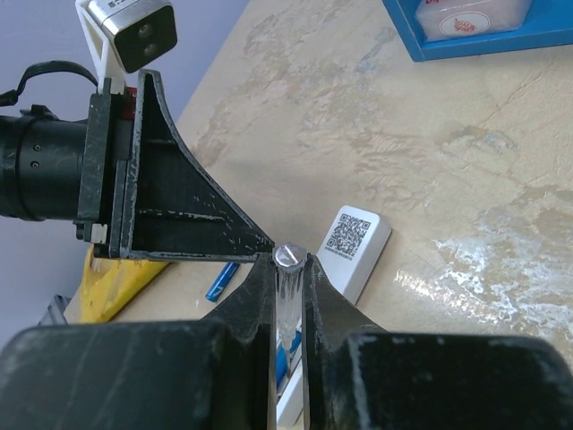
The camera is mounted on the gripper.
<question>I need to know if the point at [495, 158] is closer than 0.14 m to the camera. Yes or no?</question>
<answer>no</answer>
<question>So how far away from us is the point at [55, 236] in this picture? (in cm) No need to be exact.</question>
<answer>53 cm</answer>
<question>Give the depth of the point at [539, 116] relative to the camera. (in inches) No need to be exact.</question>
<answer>8 in</answer>
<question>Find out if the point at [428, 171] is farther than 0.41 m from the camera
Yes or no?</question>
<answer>no</answer>
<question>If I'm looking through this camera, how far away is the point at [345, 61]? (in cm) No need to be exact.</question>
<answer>36 cm</answer>
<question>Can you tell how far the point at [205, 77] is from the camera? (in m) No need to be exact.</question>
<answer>0.58 m</answer>
